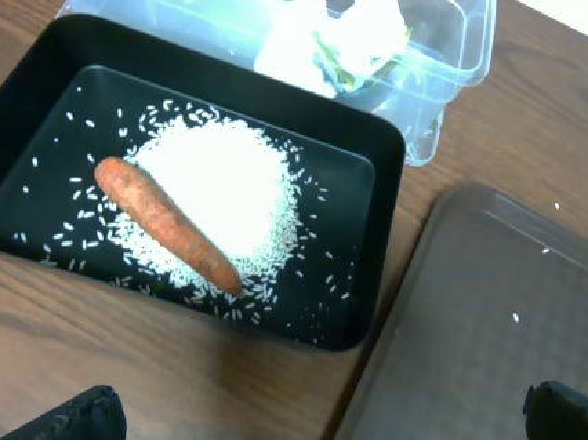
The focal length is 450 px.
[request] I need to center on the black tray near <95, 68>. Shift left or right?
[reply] Left.
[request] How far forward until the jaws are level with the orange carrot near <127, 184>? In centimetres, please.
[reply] Roughly 21.1 centimetres.
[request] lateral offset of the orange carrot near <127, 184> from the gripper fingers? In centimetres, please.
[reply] Left by 12.7 centimetres.
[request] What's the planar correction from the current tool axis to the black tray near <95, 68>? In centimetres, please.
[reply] Left by 18.2 centimetres and up by 4.5 centimetres.
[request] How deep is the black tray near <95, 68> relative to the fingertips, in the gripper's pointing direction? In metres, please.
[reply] Roughly 0.314 metres.
